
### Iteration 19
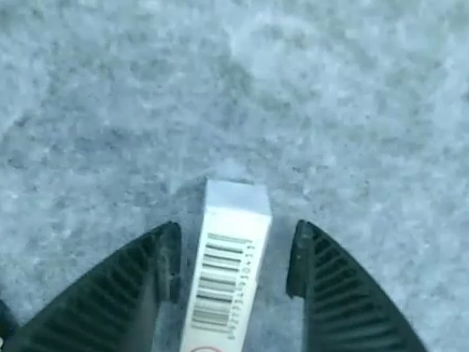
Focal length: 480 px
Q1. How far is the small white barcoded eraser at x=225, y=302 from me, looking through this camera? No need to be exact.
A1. 5 inches.


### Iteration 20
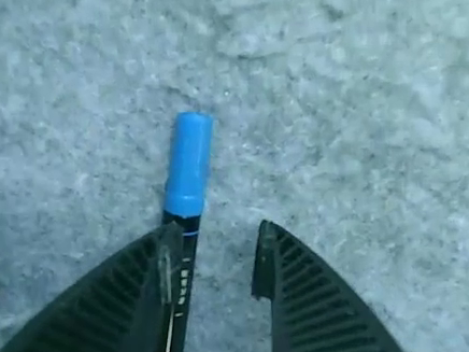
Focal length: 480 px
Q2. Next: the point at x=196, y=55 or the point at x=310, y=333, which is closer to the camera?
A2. The point at x=310, y=333 is in front.


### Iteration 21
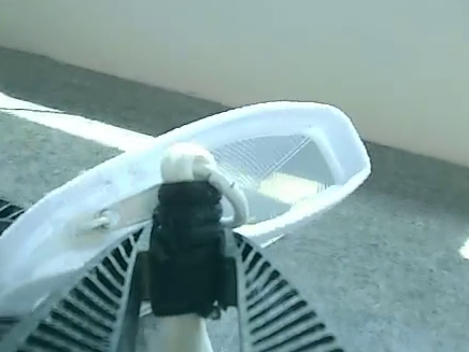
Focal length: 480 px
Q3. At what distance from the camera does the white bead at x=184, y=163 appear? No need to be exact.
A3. Roughly 5 inches from the viewpoint.

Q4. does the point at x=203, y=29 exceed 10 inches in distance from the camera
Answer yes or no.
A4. yes

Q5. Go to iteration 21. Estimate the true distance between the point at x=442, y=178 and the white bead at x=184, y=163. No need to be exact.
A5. About 17 inches, straight-line.

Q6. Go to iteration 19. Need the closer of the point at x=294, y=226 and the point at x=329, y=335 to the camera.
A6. The point at x=329, y=335.

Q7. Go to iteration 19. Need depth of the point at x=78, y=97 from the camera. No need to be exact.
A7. Close to 4 inches.

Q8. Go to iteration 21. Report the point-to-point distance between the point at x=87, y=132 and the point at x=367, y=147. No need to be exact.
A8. Estimated: 11 inches.

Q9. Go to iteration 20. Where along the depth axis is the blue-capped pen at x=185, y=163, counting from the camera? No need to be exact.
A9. The depth is 5 inches.

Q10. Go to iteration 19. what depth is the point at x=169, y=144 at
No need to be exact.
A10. About 5 inches.

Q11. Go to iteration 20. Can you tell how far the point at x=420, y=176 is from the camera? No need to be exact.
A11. 5 inches.

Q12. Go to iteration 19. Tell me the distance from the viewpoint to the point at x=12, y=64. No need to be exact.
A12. The depth is 4 inches.

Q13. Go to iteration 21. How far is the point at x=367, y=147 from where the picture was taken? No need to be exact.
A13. Estimated at 21 inches.

